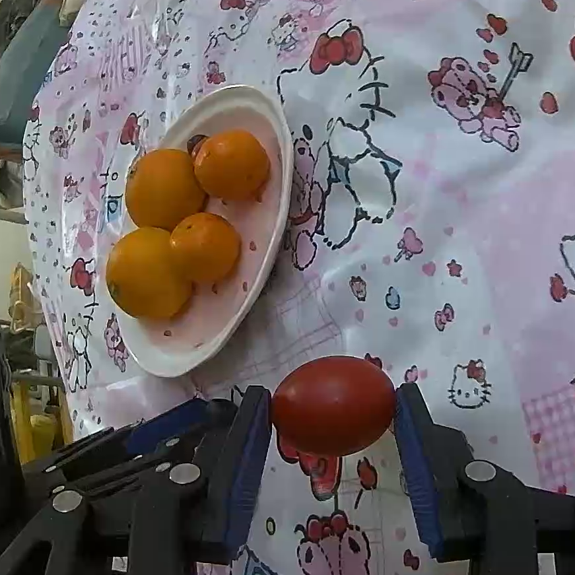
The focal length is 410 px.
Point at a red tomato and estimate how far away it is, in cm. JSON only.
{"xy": [335, 403], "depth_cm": 11.2}
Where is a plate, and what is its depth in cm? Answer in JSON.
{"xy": [174, 347], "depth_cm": 25.0}
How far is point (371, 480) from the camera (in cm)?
15.5
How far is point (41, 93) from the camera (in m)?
0.441
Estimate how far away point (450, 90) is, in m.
0.160
